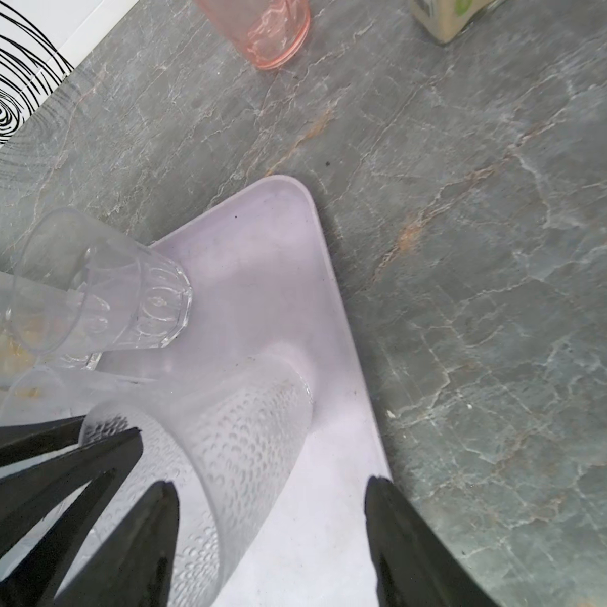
[INFO] the pink tumbler at (265, 26) distance to camera: 22.8 cm.
[INFO] hand lateral shift for the pink tumbler at (265, 26): 0.1 cm to the right.
[INFO] EE-frame vertical error the pink tumbler at (265, 26): 13.9 cm up.
